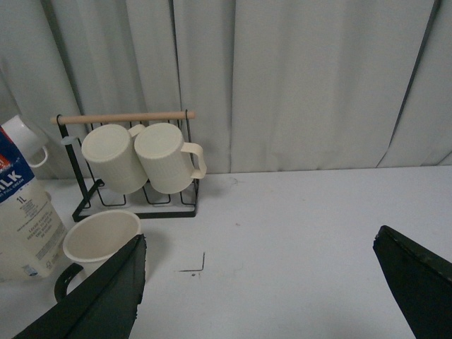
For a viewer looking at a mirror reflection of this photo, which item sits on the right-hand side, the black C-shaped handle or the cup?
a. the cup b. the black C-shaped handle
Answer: b. the black C-shaped handle
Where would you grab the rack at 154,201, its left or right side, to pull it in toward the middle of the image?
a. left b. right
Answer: b. right
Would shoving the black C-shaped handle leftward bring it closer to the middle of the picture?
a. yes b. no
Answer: b. no
